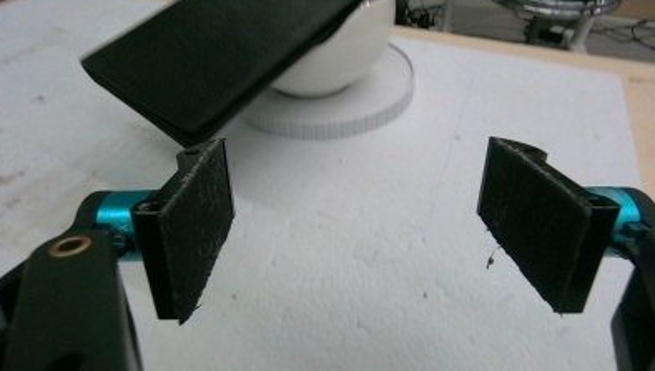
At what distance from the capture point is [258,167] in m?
0.26

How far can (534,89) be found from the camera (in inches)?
12.63

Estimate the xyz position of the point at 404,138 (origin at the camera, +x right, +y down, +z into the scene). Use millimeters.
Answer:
(59, -36, 277)

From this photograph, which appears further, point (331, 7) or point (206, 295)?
point (331, 7)

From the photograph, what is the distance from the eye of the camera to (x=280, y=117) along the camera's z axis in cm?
28.2

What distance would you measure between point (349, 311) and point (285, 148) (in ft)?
0.45

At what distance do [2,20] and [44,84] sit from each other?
0.23 m

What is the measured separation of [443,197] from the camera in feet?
0.77

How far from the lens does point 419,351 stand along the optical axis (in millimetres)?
168

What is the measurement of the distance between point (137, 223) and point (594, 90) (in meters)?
0.38

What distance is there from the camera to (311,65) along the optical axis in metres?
0.25

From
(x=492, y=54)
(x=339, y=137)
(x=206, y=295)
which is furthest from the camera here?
(x=492, y=54)

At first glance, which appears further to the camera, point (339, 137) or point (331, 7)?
point (339, 137)

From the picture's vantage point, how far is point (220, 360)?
0.553 feet

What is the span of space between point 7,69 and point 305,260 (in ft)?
1.34

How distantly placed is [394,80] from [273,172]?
0.455 ft

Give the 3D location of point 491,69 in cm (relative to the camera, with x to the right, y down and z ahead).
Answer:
(15.8, -11.3, 34.7)

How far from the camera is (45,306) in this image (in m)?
0.06

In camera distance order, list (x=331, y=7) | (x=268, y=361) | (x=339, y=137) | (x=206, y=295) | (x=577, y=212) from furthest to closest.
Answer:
(x=339, y=137) > (x=331, y=7) > (x=206, y=295) > (x=268, y=361) > (x=577, y=212)

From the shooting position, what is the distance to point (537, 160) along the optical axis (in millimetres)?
88

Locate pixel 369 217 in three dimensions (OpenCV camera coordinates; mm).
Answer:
(26, 19, 225)

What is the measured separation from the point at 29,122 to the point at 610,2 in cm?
110.5

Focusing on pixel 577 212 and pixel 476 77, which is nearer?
pixel 577 212
